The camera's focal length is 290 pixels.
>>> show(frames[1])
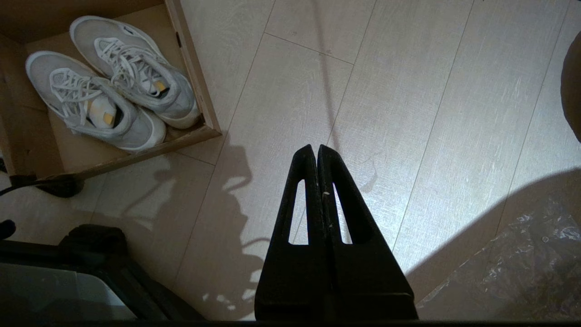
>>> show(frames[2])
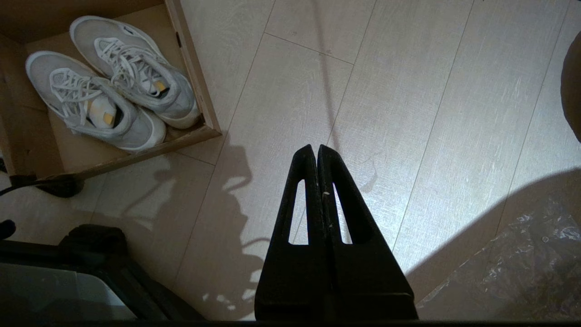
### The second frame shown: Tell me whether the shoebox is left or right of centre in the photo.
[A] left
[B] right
[A]

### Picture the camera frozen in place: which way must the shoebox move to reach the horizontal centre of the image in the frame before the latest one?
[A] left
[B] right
[B]

